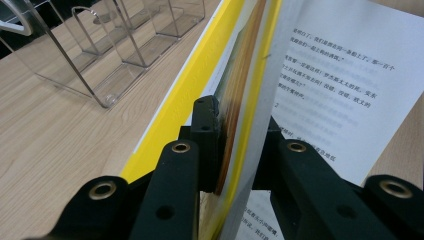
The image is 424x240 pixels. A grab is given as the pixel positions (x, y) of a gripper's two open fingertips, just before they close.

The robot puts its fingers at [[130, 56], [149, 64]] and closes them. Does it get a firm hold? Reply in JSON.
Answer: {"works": true}

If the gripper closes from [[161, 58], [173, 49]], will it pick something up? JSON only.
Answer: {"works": false, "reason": "misses"}

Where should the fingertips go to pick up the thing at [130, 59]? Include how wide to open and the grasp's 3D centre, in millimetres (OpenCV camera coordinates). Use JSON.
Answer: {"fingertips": [[126, 63], [148, 48]], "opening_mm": 42, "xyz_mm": [-106, -93, 315]}

